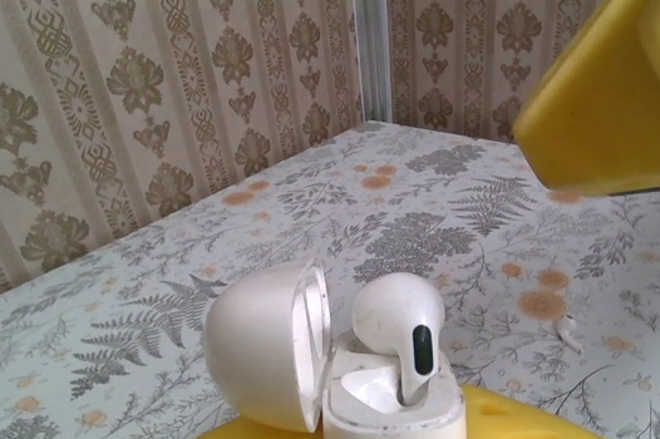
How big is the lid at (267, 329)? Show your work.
Physical size ≈ 2.2 cm
Opposite edges: (267, 269), (267, 424)
Size in the image = 424 - 269 = 155 px
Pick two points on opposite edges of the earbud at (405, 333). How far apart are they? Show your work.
Physical size ≈ 1.4 cm
Opposite edges: (377, 353), (443, 307)
Size in the image = √((443 - 377)² + (353 - 307)²) = 80 px
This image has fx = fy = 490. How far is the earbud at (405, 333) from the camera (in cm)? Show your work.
Distance from the camera = focal length × physical size / size in the image = 490 × 1.4 / 80 = 8.6 cm
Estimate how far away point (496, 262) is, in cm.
47.5
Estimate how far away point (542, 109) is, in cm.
9.0
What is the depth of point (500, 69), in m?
0.760
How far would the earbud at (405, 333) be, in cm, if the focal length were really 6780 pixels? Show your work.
Distance from the camera = focal length × physical size / size in the image = 6780 × 1.4 / 80 = 118.7 cm
